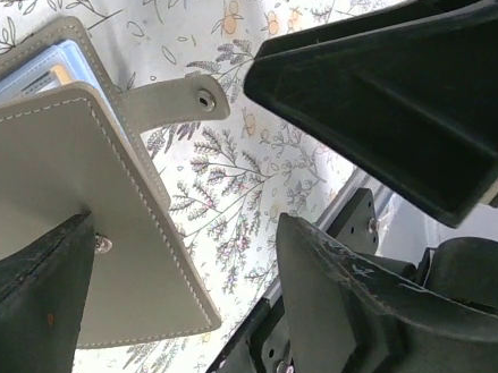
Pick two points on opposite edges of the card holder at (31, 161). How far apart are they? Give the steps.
Real size: about 12.6 cm
Edges: (12, 50), (217, 325)
Size in the image = sqrt((217 - 12)^2 + (325 - 50)^2) = 343 px
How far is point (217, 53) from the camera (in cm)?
27.7
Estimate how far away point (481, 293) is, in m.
0.291
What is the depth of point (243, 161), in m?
0.305
